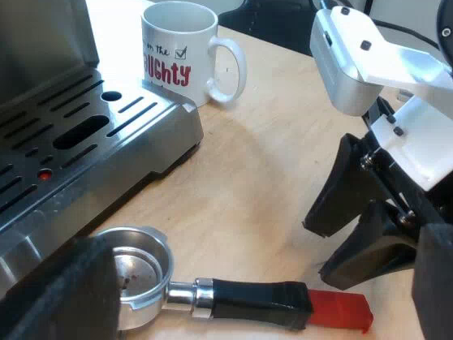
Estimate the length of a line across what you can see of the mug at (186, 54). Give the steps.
Actual size ≈ 10.9 cm
Opposite edges: (143, 54), (243, 54)
Size in the image = 243 − 143 = 100 px
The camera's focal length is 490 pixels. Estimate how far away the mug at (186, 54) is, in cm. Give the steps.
Depth = focal length × actual size ÷ size in the image = 490 × 10.9 ÷ 100 = 53.4 cm
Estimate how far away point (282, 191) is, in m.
0.468
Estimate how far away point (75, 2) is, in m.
0.463
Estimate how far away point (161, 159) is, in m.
0.440
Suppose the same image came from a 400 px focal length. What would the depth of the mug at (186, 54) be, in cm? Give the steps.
Depth = focal length × actual size ÷ size in the image = 400 × 10.9 ÷ 100 = 43.6 cm
